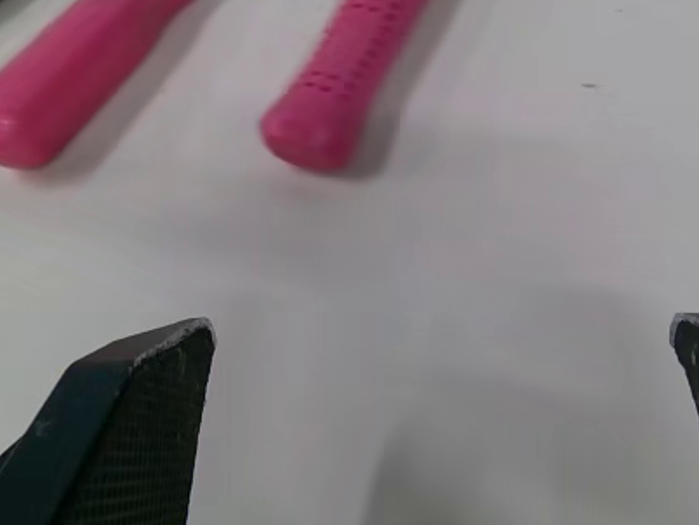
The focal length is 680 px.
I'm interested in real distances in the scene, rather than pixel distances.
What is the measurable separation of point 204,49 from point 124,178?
0.048 metres

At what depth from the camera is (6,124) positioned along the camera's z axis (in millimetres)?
174

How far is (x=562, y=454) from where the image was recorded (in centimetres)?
11.4

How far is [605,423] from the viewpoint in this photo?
11.3 cm

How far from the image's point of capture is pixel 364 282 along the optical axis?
0.144 metres

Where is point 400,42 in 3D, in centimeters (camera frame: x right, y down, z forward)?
(1.4, -5.9, 18.4)

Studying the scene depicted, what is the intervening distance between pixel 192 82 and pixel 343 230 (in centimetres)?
6.9

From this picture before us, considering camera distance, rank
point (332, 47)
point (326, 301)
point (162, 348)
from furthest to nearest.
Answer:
point (332, 47) > point (326, 301) > point (162, 348)

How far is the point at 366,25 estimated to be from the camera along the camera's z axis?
17.8 cm

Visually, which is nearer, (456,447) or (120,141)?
(456,447)

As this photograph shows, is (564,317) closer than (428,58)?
Yes

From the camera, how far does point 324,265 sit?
14.9cm

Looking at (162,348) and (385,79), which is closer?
(162,348)

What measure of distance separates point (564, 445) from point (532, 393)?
0.011m

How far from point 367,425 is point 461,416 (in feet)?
0.057

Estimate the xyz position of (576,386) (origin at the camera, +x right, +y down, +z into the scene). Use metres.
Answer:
(0.041, 0.022, 0.119)

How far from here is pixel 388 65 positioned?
0.589ft

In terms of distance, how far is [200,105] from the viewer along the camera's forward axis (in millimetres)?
183

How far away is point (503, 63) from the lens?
173 mm

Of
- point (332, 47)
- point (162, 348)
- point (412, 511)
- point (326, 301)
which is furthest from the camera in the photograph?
point (332, 47)

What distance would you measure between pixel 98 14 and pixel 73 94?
0.027 m

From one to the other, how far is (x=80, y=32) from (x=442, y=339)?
0.441ft

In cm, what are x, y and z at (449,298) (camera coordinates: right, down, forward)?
(2.0, 0.7, 13.8)
